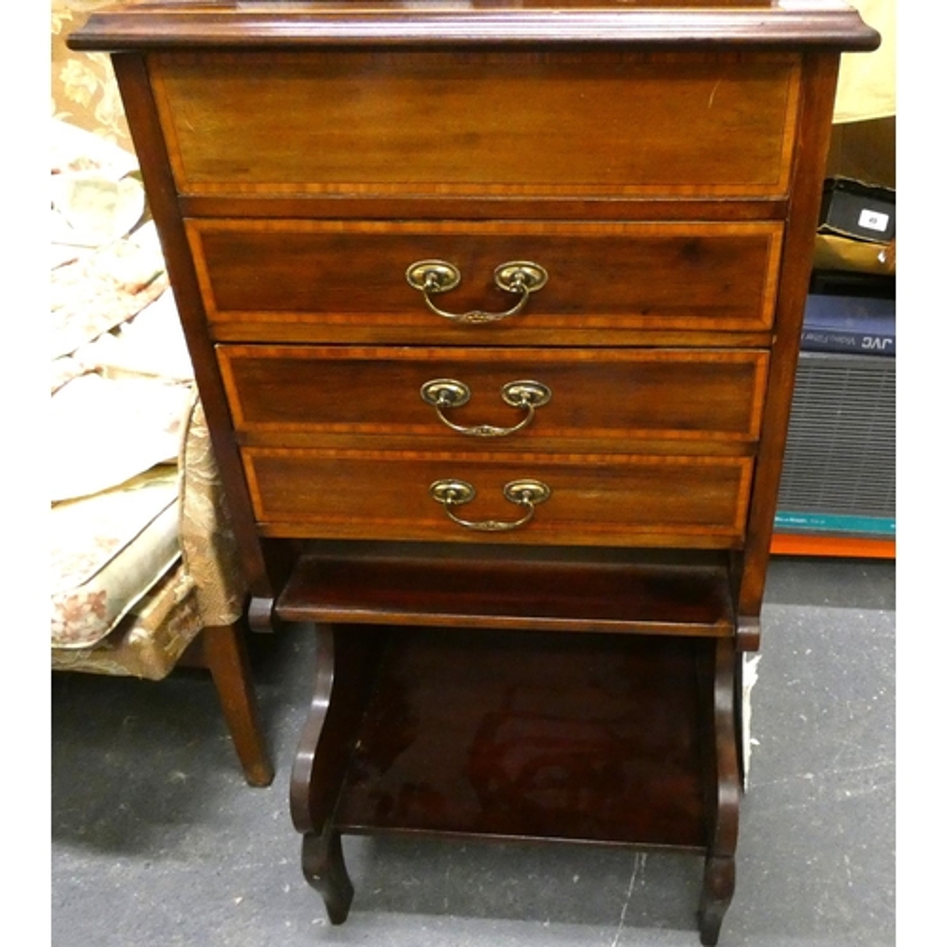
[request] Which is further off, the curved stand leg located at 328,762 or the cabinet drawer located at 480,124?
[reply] the curved stand leg
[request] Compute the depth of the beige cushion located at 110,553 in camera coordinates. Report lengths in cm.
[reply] approx. 128.1 cm
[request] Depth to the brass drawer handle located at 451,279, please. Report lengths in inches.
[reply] approx. 42.6 in
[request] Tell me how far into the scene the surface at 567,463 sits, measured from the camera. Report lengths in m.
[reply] approx. 1.155 m
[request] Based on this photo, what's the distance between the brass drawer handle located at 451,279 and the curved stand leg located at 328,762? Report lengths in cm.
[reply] approx. 49.6 cm
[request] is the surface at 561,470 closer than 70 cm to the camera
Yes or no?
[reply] no
